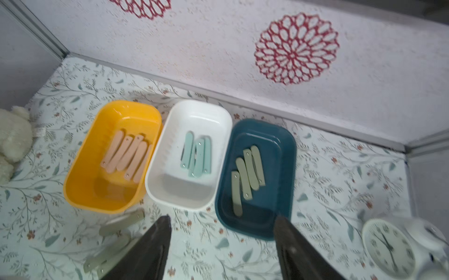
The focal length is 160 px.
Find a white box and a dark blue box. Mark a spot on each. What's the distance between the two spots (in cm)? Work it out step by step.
White box: pixel (167, 121), depth: about 39.5 cm
Dark blue box: pixel (286, 150), depth: about 41.9 cm
Difference across the image: about 31.7 cm
Depth difference = 41.9 - 39.5 = 2.4 cm
Distance = sqrt(difference across the image^2 + depth difference^2) = sqrt(31.7^2 + 2.4^2) = 31.8 cm
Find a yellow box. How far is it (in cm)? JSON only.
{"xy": [80, 169], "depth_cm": 37.1}
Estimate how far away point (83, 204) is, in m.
0.34
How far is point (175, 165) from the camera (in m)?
0.42
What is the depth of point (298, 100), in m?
0.47
